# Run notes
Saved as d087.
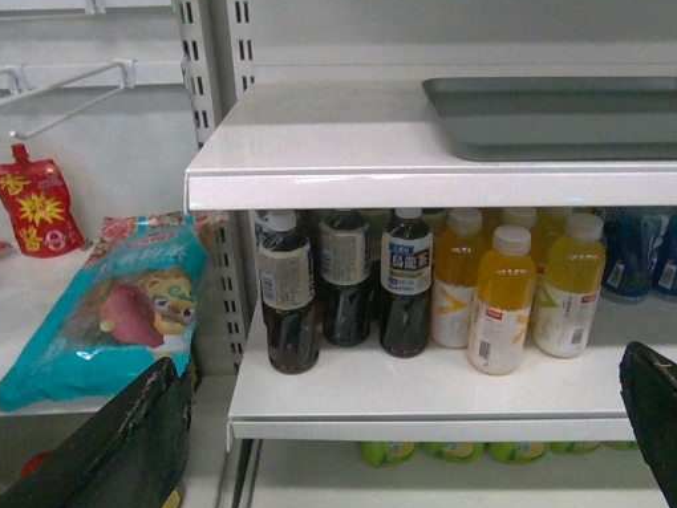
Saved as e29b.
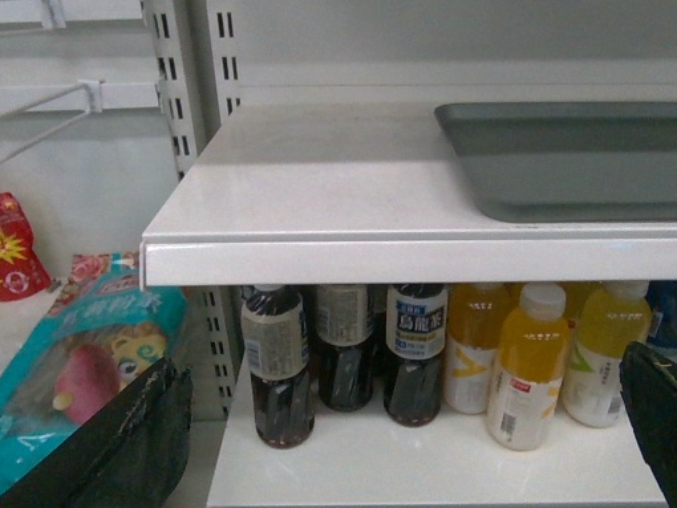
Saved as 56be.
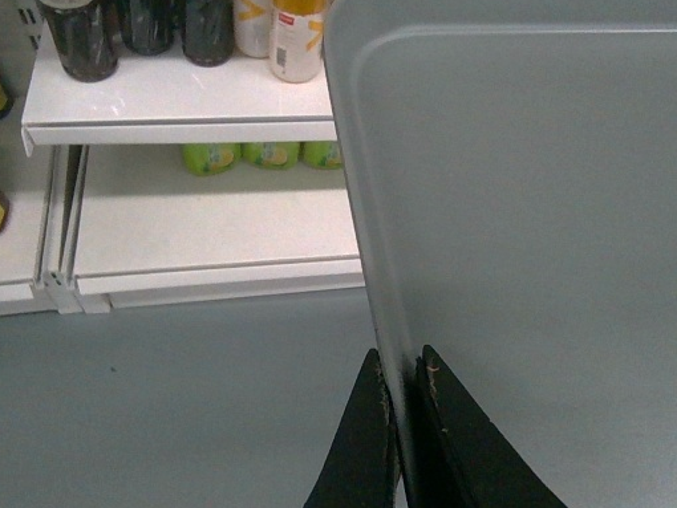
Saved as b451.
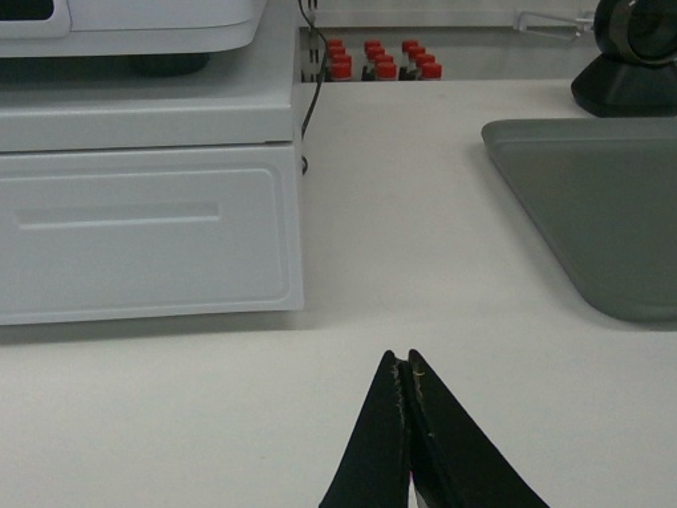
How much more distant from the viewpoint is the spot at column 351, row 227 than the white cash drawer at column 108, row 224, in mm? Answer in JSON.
{"value_mm": 133}
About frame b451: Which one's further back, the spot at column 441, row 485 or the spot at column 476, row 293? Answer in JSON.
{"value": "spot at column 476, row 293"}
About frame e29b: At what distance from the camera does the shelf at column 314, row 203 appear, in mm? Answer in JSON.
{"value_mm": 415}
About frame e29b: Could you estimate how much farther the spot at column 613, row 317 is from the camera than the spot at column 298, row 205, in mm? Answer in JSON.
{"value_mm": 115}
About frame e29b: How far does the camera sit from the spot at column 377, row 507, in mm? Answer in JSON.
{"value_mm": 523}
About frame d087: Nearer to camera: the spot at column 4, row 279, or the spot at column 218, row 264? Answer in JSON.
{"value": "spot at column 4, row 279"}
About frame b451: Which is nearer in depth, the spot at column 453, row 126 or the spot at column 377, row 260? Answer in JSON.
{"value": "spot at column 377, row 260"}
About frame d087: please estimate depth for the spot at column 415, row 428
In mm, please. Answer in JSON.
{"value_mm": 608}
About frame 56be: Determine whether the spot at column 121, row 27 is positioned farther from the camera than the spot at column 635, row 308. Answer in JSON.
{"value": true}
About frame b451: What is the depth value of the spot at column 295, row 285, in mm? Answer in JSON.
{"value_mm": 235}
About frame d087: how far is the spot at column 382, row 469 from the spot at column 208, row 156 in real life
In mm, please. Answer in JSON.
{"value_mm": 591}
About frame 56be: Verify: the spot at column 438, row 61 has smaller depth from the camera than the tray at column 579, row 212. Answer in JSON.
{"value": false}
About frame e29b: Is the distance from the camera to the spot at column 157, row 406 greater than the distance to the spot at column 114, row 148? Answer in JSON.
{"value": false}
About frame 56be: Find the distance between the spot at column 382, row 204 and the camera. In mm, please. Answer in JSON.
{"value_mm": 121}
